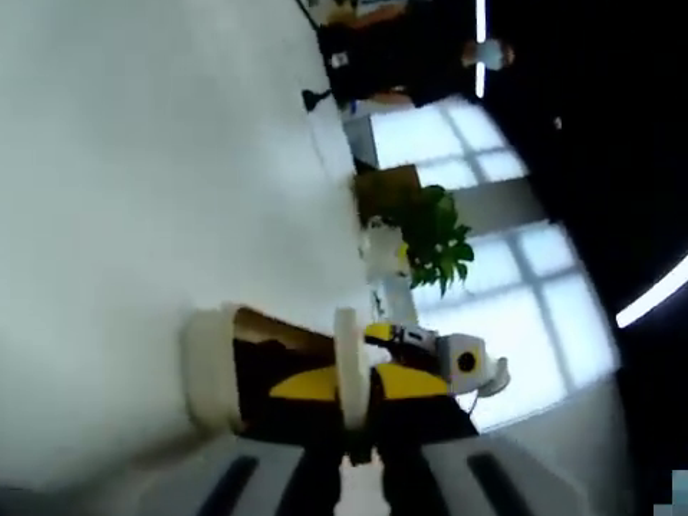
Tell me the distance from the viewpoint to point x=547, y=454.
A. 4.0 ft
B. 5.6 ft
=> B
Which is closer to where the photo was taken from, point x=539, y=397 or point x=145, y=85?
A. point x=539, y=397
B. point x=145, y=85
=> B
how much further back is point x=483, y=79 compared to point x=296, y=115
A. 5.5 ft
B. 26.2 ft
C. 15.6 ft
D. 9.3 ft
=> D
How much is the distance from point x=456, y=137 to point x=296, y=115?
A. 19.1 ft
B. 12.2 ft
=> B
